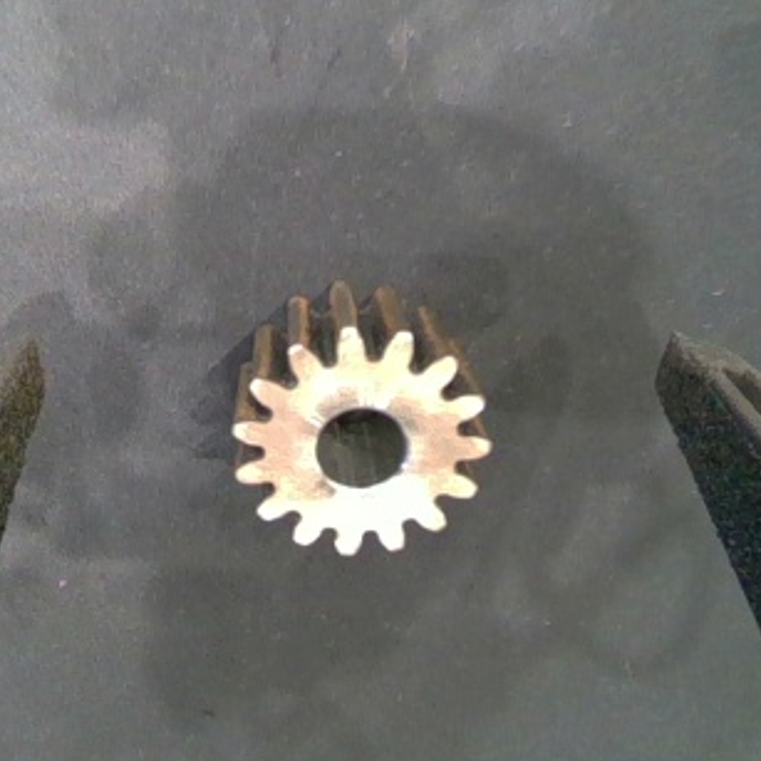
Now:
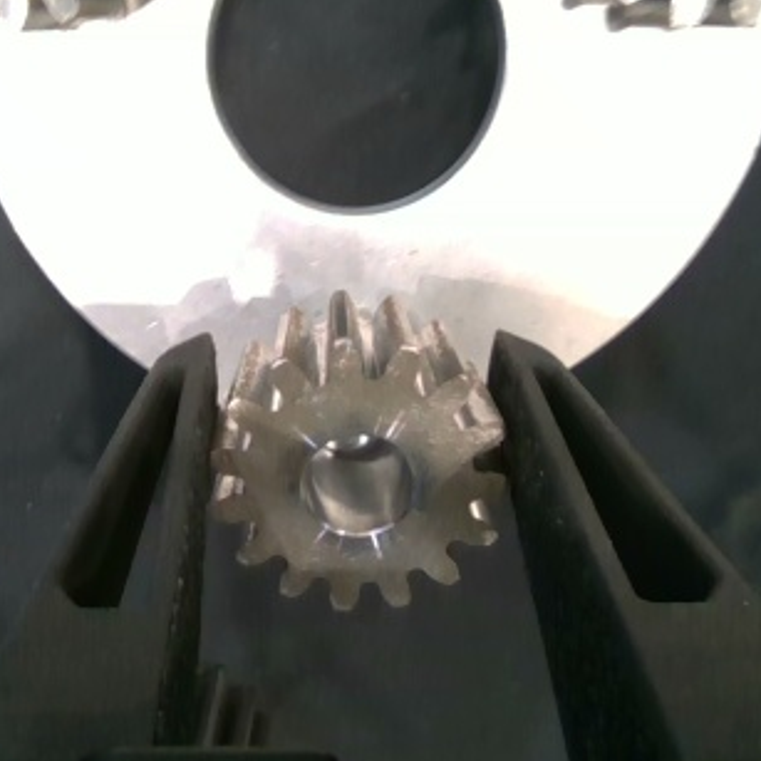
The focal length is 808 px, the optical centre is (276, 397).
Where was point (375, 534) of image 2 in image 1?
moved
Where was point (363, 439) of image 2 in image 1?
moved
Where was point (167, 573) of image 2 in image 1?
on the gripper
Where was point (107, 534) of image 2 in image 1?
on the gripper
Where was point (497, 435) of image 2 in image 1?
on the gripper
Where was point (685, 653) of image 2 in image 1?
on the gripper
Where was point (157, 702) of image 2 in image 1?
on the gripper
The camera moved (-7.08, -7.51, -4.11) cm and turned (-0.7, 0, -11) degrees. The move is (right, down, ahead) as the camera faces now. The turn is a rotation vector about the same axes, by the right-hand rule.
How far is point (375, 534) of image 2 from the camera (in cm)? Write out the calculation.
Match in image 1: it moved, so can't triangulate
Estimated depth ≈ 11.0 cm
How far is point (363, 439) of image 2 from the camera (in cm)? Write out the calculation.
Match in image 1: it moved, so can't triangulate
Estimated depth ≈ 10.8 cm
